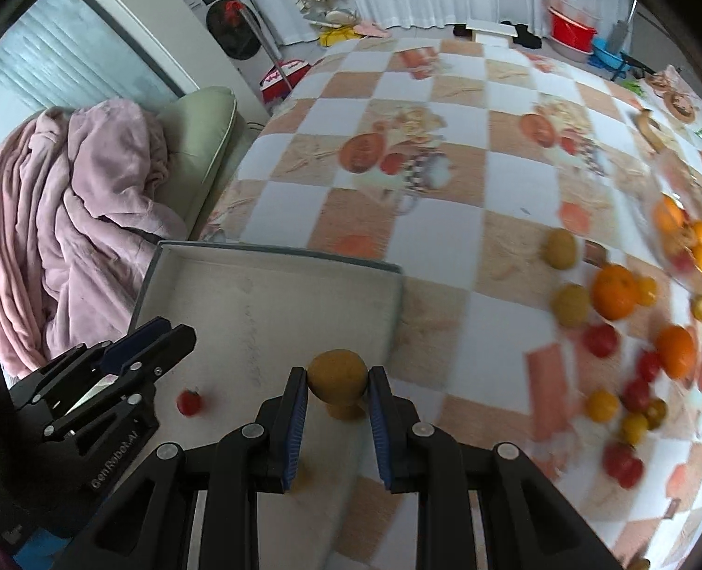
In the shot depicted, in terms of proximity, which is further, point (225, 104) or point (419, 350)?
point (225, 104)

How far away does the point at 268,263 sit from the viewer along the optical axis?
199mm

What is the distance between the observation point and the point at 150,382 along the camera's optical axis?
0.356 ft

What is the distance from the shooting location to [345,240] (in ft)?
0.690

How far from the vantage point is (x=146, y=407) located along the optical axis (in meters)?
0.088

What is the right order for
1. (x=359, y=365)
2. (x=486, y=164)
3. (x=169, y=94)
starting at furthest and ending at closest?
(x=169, y=94), (x=486, y=164), (x=359, y=365)

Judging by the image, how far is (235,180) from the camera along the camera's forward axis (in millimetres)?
263

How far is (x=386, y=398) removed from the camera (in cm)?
8.8

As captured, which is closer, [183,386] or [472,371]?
[472,371]

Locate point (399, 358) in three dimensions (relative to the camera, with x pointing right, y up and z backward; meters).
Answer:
(0.030, -0.045, -0.169)

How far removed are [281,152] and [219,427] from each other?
25.6cm

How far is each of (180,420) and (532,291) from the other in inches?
11.02

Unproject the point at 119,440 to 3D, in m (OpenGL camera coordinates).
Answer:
(-0.086, -0.057, -0.068)

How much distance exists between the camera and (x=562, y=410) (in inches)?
5.03

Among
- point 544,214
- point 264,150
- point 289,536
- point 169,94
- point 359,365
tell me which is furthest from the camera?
point 169,94

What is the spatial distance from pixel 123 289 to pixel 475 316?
521mm

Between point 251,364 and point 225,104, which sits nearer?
point 251,364

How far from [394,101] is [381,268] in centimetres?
21.2

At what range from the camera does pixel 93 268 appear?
1.107 feet

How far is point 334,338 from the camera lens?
18.0cm

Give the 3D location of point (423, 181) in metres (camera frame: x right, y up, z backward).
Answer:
(0.057, 0.082, -0.210)

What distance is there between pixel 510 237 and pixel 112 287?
55.0cm

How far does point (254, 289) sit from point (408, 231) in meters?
0.120
